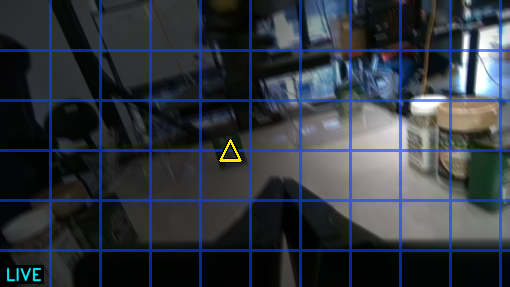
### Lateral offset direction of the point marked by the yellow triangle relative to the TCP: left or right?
Left

